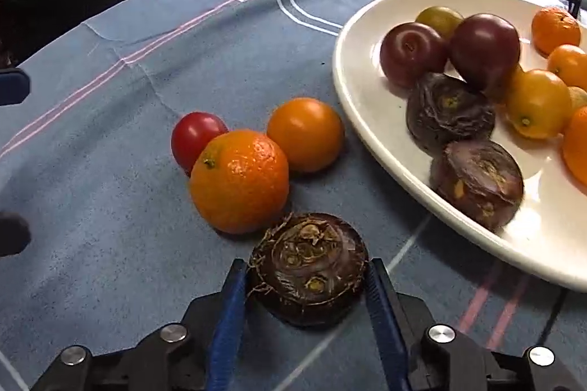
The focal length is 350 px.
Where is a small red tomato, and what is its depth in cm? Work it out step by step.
Location: (195, 129)
Opposite edges: (174, 157), (213, 115)
Apparent size = √((213 − 174)² + (157 − 115)²) = 57 px
Physical size ≈ 2.8 cm
Depth = focal length × physical size / apparent size = 350 × 2.8 / 57 = 17.2 cm
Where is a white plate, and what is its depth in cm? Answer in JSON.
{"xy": [579, 235], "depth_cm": 12.3}
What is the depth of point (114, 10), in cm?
34.0
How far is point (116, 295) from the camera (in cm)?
12.8
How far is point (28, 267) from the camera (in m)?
0.133
